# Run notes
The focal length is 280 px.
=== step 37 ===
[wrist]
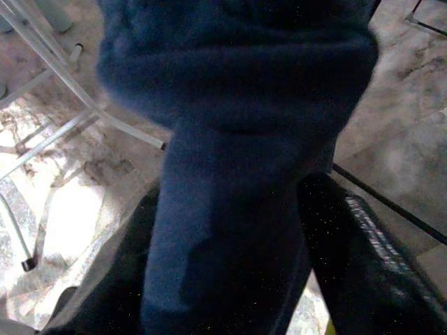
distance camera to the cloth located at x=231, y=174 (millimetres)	59
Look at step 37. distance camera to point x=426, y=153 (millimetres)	775
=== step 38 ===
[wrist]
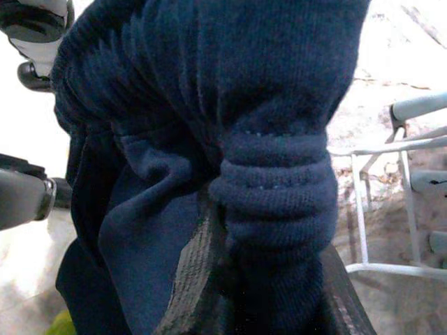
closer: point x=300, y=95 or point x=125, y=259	point x=300, y=95
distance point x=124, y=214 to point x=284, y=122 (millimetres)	80
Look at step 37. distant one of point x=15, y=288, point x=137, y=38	point x=15, y=288
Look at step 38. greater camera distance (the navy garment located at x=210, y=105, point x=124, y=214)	point x=124, y=214
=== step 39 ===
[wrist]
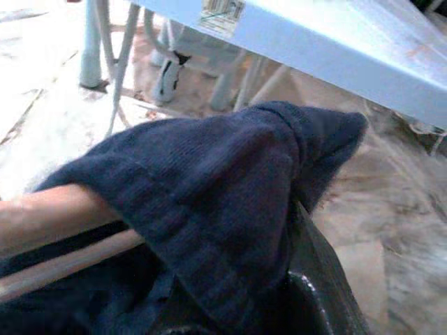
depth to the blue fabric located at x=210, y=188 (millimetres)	58
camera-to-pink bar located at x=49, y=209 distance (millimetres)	59
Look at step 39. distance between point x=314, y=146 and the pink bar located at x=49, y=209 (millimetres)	72
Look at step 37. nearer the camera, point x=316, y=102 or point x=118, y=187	point x=316, y=102
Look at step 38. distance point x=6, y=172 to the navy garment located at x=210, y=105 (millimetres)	351
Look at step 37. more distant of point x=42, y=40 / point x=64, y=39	point x=64, y=39
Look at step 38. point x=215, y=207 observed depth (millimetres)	72
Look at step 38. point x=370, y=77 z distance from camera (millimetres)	964
